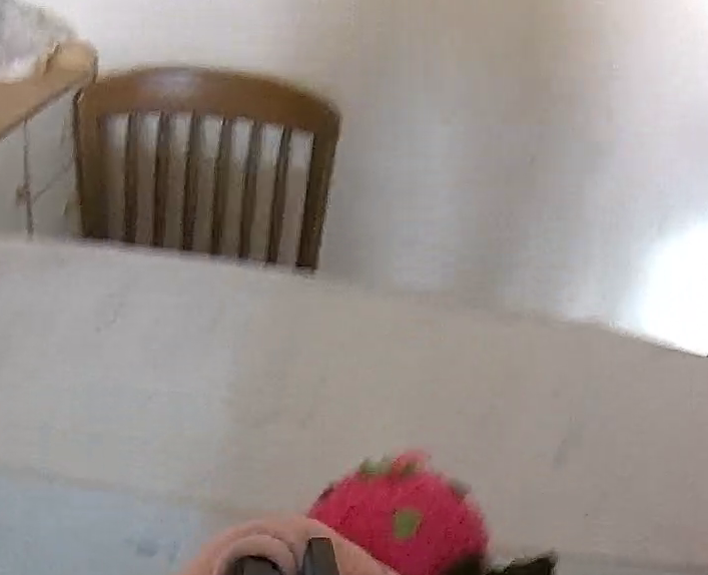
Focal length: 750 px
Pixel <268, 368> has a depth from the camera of 565 millimeters.
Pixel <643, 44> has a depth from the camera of 1201 millimeters.
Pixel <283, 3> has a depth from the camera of 1203 millimeters.
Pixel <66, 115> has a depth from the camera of 1154 millimeters.
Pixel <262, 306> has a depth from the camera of 644 millimeters.
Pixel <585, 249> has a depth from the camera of 1388 millimeters.
